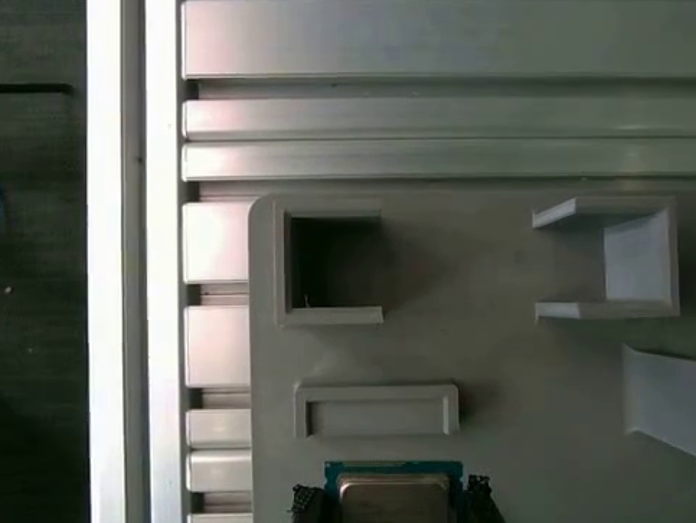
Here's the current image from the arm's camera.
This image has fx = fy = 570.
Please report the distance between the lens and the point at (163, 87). 22.5 centimetres.
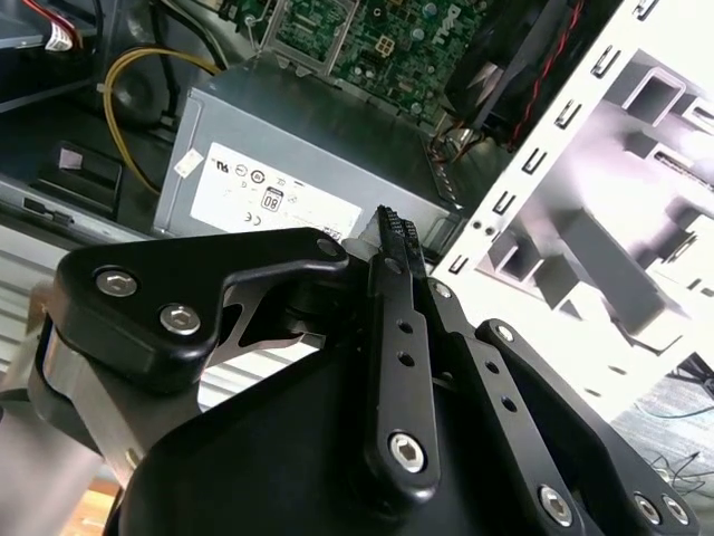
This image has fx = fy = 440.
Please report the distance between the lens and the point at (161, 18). 31.2 centimetres.
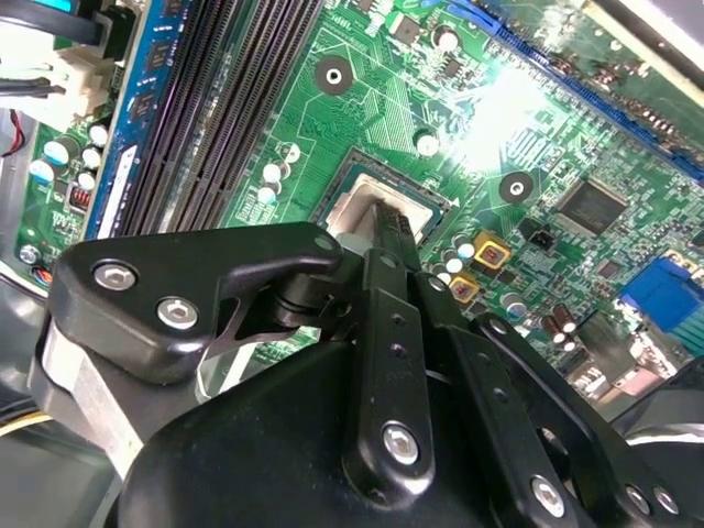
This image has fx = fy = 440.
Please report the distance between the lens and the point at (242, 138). 14.7 centimetres.
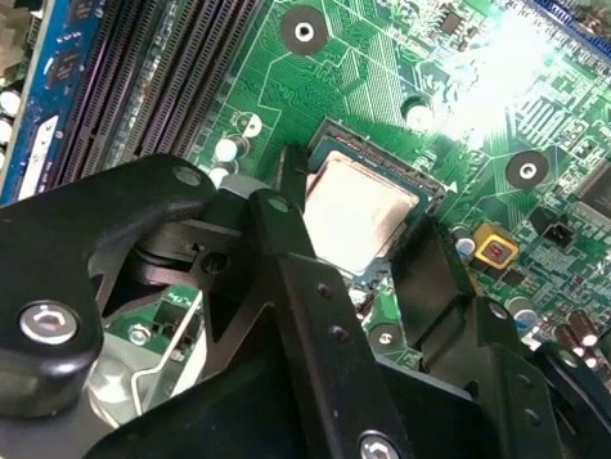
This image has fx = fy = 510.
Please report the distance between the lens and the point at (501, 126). 14.1 centimetres.
